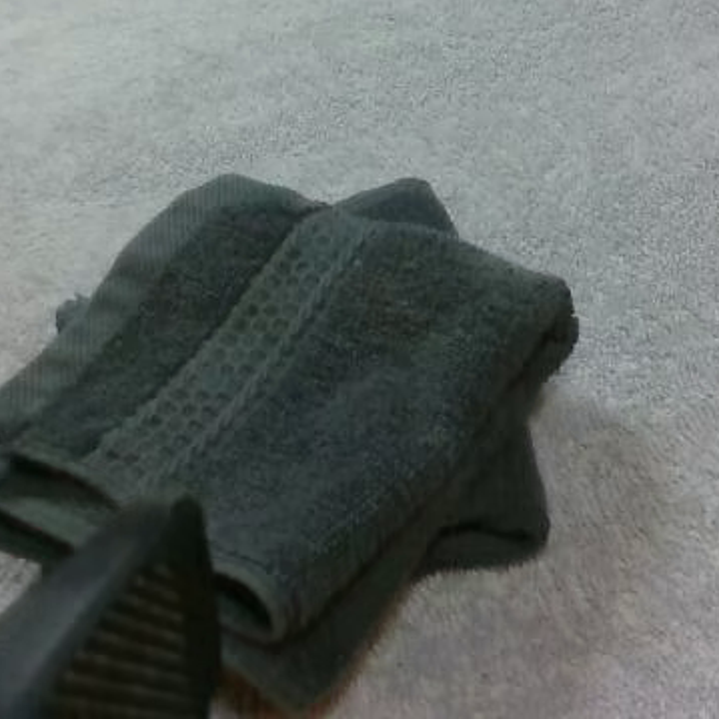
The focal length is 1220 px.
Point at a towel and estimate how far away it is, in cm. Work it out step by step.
Location: (323, 369)
Edge pixels: (89, 300), (539, 547)
Span in pixels = √((539 - 89)² + (547 - 300)²) = 513 px
Real span ≈ 16.4 cm
Depth = focal length · real span / span in pixels = 1220 · 16.4 / 513 = 39.0 cm
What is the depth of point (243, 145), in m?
0.505
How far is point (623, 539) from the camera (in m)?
0.351
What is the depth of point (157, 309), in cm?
38.8
